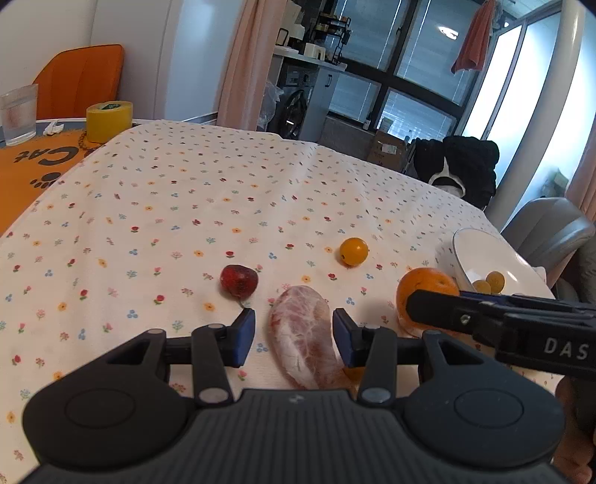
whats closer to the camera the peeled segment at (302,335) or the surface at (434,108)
The peeled segment at (302,335) is nearer the lens.
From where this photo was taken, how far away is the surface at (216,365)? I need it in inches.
2.9 inches.
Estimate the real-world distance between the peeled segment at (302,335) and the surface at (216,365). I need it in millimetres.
About 88 millimetres.
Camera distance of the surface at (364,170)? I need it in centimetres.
That's 46.2 centimetres.
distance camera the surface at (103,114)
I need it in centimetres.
Somewhere near 29.7 centimetres.
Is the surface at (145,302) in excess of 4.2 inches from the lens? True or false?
True.
